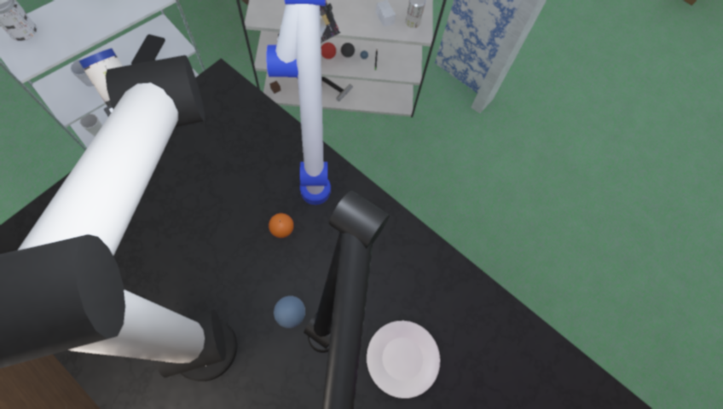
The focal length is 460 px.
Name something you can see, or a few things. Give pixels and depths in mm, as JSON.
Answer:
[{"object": "ball", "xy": [289, 312], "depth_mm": 1051}, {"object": "plate", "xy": [403, 359], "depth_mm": 1092}]

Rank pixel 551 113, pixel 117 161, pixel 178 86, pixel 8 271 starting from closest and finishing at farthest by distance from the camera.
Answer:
1. pixel 8 271
2. pixel 117 161
3. pixel 178 86
4. pixel 551 113

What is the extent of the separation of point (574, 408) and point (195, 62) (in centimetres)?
228.1

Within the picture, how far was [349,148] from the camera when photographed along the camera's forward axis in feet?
7.481

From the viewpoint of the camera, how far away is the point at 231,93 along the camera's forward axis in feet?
4.456

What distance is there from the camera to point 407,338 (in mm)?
1111

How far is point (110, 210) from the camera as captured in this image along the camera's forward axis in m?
0.523

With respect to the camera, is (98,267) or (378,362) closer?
(98,267)

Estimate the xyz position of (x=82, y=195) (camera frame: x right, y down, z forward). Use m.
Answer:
(-0.310, -0.010, 0.511)

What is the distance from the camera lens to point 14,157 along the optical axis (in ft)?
7.076

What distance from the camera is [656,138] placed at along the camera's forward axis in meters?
2.412

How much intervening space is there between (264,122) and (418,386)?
0.818 m

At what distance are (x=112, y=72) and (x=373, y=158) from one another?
5.339 ft

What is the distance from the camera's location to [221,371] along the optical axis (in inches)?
40.59

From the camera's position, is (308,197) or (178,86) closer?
(178,86)

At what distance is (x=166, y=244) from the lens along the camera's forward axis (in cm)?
117.0

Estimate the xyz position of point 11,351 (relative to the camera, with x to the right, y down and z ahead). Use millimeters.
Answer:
(-315, 132, 414)

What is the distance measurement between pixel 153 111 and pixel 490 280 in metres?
0.884
